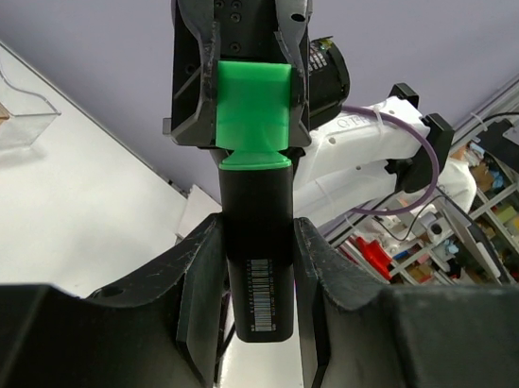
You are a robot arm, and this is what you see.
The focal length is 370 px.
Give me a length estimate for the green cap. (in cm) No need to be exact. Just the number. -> 4
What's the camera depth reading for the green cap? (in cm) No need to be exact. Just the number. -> 13
